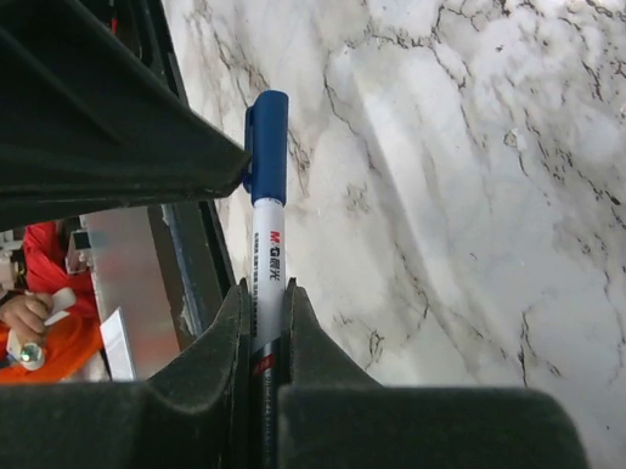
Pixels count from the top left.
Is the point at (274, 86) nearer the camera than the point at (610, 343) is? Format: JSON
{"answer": false}
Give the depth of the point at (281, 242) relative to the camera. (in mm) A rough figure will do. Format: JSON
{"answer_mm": 139}
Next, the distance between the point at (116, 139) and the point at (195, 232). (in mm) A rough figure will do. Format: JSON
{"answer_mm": 246}
